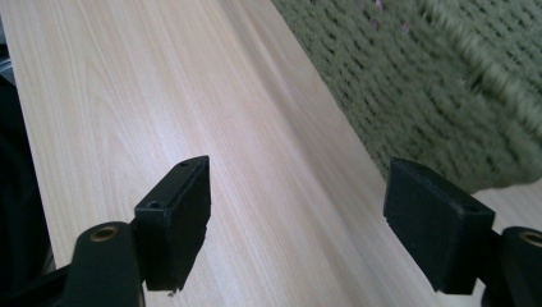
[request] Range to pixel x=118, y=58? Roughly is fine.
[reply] About 25cm from the camera.
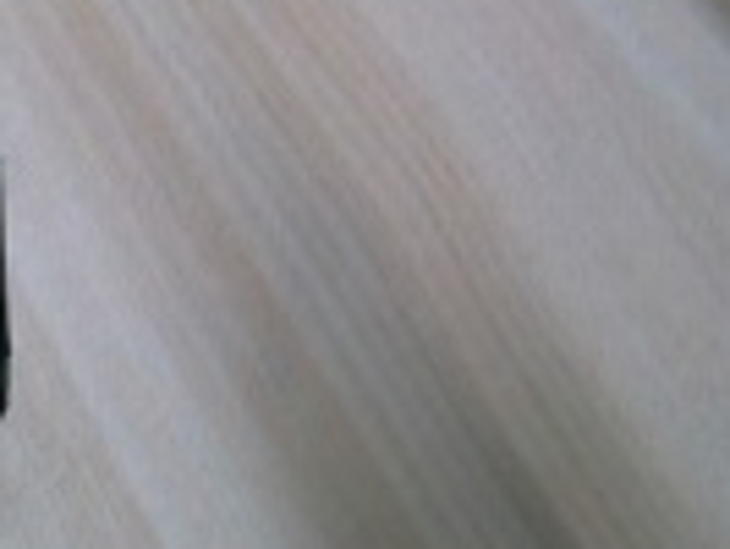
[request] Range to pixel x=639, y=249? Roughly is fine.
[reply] About 15cm from the camera.
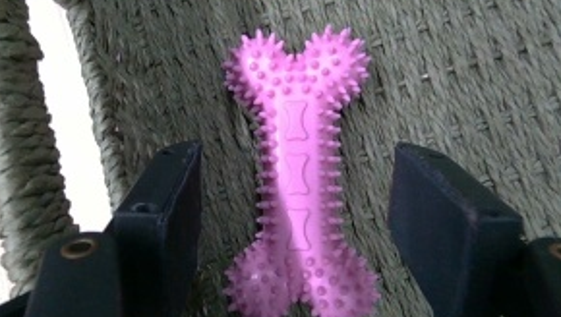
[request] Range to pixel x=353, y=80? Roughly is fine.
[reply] About 16cm from the camera.
